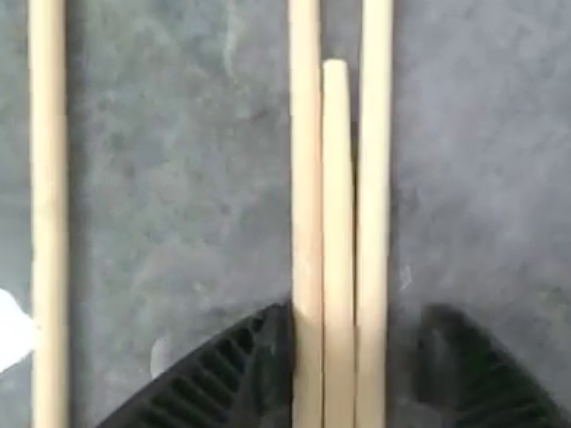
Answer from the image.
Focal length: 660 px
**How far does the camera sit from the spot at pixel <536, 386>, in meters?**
It's about 0.101 m away.

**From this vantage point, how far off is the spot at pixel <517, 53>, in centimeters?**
12.7 cm.

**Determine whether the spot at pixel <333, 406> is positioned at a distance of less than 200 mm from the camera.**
yes

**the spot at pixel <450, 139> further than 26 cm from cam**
no

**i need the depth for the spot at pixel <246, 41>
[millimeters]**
It's roughly 130 mm from the lens.

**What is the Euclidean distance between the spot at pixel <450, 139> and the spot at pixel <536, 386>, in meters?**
Around 0.051 m, point to point.

